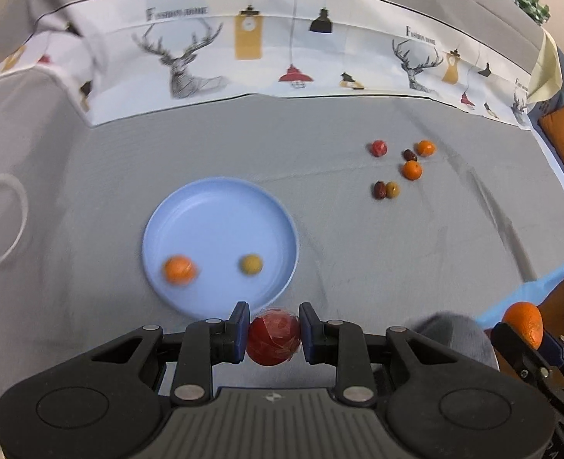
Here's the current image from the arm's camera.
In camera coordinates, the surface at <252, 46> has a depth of 21 inches.
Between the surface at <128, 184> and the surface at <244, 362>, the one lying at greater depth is the surface at <128, 184>.
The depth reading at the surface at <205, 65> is 21 inches.
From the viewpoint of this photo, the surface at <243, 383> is 12 inches away.
